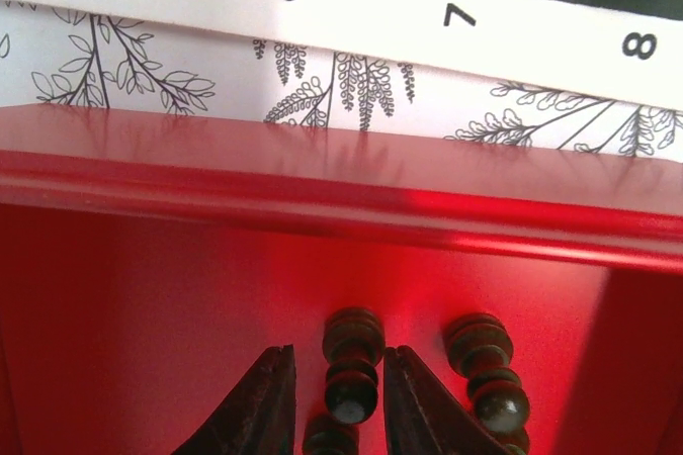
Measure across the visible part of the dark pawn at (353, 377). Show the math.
True size ≈ 2.8 cm
Edge pixels: (353, 307), (353, 424)
Size in pixels = 424 - 307 = 117 px
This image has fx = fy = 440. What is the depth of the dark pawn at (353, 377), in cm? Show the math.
Depth = focal length * true size / size in pixels = 440 * 2.8 / 117 = 10.5 cm
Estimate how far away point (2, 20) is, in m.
0.10
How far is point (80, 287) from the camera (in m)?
0.12
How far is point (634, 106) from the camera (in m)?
0.10
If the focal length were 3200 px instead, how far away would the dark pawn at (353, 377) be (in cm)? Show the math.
Depth = focal length * true size / size in pixels = 3200 * 2.8 / 117 = 76.6 cm
